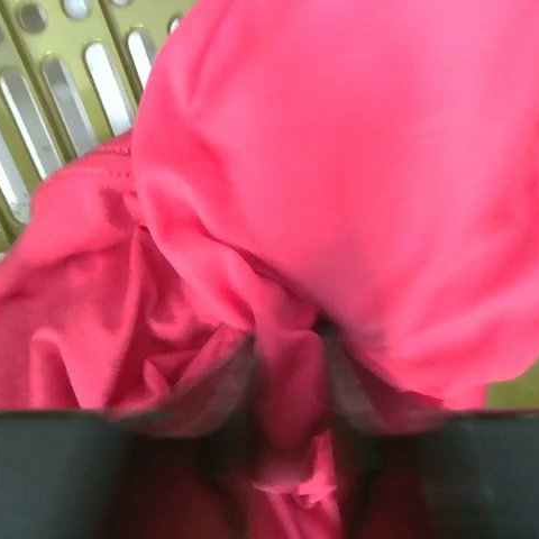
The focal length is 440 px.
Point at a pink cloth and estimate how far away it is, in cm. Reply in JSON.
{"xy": [393, 168], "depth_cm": 12.3}
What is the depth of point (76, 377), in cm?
13.6
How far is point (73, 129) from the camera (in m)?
0.16
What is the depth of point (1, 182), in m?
0.16
